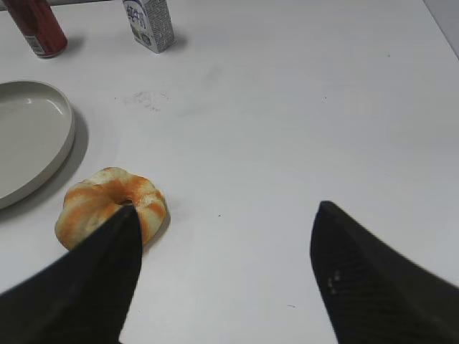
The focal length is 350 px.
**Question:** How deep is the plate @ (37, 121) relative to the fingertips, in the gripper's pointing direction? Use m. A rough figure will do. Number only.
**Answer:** 0.36

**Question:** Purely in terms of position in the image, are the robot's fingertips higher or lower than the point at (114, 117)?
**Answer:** lower

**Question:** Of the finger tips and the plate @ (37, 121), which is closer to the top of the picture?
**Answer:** the plate @ (37, 121)

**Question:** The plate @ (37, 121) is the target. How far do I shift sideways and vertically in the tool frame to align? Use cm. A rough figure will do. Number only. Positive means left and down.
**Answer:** +25, +8

